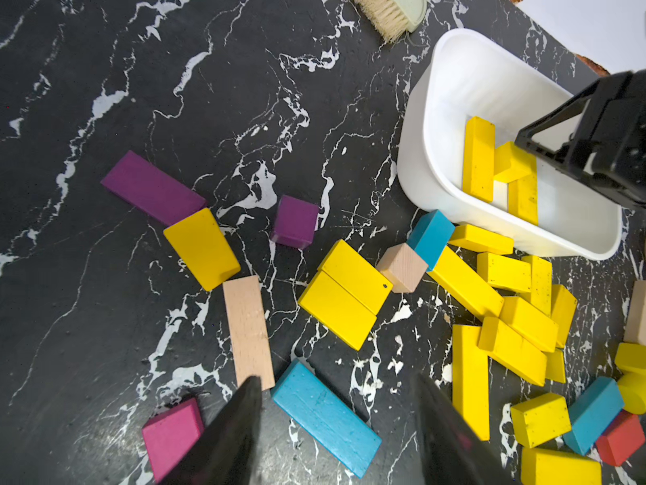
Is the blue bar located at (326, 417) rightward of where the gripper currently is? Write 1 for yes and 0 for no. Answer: 0
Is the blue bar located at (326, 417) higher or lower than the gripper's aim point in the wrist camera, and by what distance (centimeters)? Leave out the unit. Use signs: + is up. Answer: -11.1
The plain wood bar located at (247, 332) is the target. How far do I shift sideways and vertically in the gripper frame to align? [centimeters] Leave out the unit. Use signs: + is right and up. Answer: -6.5, -5.5
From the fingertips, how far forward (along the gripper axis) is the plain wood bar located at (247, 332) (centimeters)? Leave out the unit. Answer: 8.0
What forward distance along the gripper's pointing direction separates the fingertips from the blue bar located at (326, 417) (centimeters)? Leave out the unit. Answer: 5.8
